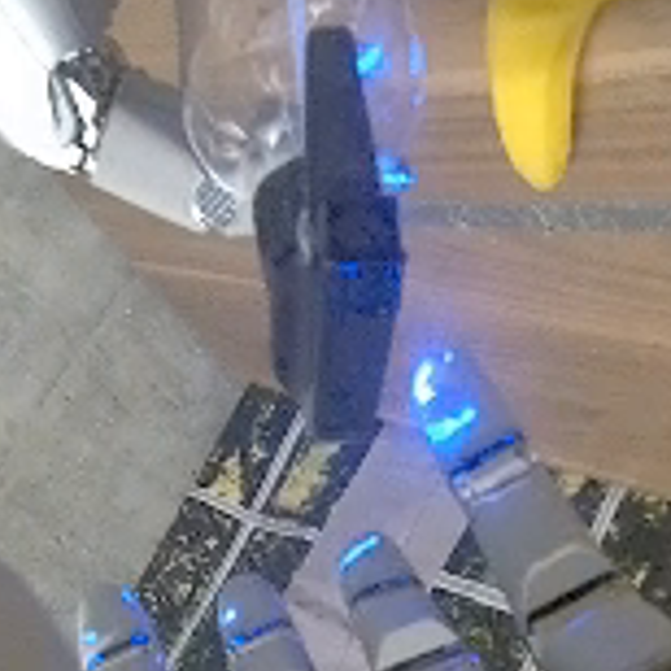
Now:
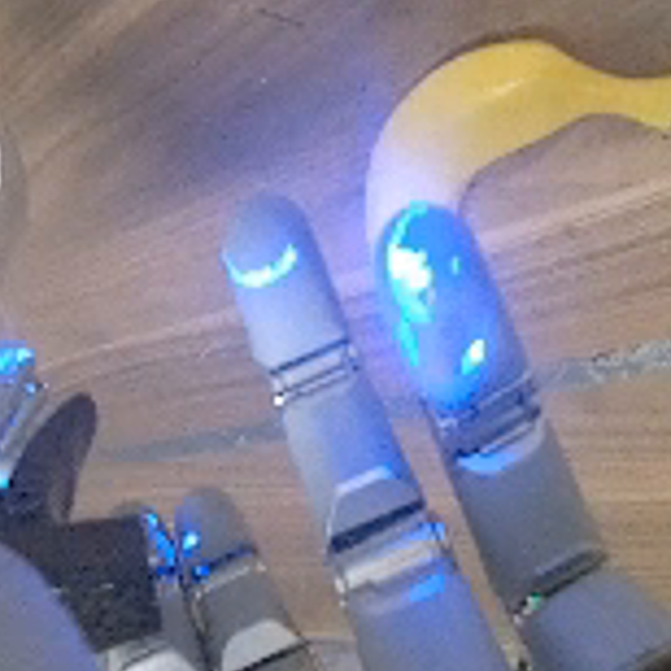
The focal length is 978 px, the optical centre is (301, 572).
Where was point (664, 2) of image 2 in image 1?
out of view
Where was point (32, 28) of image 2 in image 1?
out of view
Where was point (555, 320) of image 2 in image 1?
out of view
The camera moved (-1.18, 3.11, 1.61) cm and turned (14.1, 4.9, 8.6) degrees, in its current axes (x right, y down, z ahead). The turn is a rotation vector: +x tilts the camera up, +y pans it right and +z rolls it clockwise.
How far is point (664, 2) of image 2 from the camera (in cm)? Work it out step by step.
Same point in image 1: out of view, so can't triangulate
Depth by eye ≈ 30.9 cm
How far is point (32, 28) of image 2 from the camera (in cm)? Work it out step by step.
Same point in image 1: out of view, so can't triangulate
Depth by eye ≈ 43.1 cm
